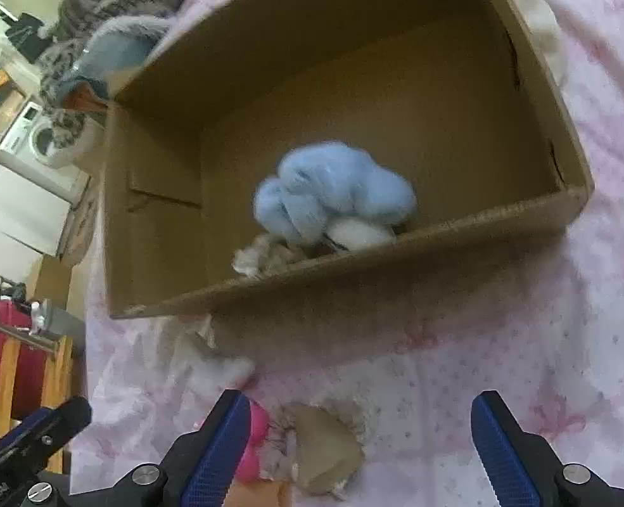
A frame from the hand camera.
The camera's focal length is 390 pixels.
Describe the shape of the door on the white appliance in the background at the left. The appliance's door is round.
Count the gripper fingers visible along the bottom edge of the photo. There are two gripper fingers along the bottom edge.
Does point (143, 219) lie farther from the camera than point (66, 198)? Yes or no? no
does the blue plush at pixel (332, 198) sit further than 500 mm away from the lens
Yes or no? no
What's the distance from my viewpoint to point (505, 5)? 130 mm
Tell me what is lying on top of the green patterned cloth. The patterned cloth is pink and white rather than green, and an open cardboard box is among the things lying on it.
